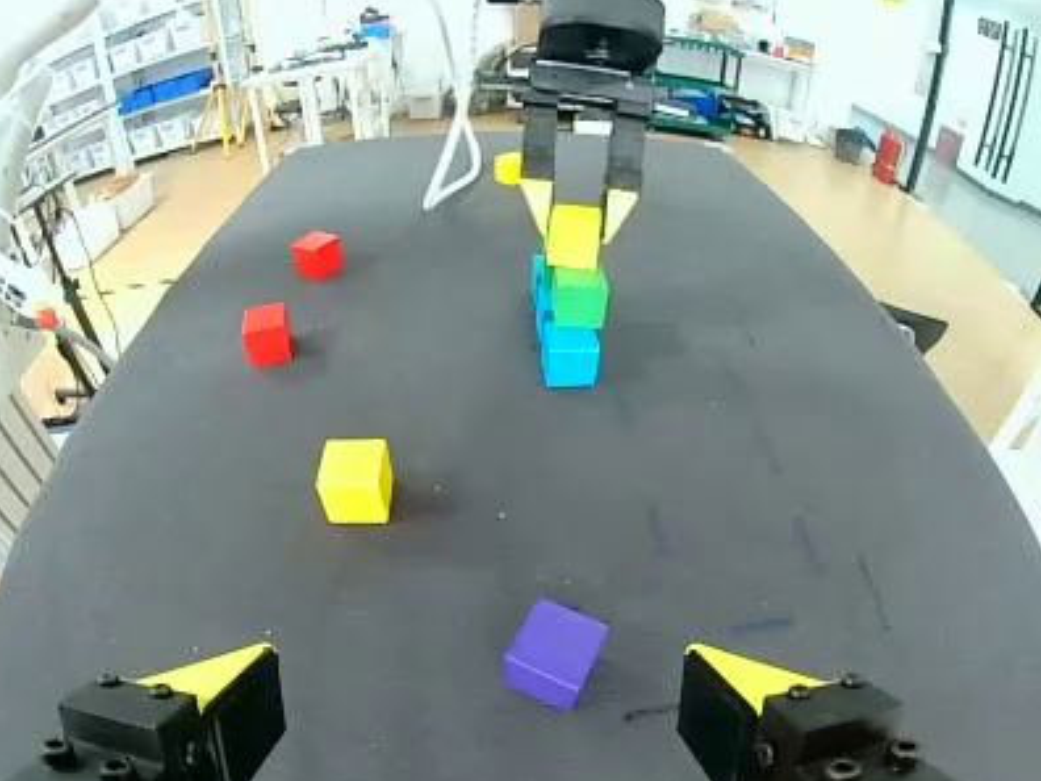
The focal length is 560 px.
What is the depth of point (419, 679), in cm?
21.5
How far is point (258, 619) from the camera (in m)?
0.232
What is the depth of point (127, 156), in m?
2.855
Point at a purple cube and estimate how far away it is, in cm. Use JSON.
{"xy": [555, 656], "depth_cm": 19.1}
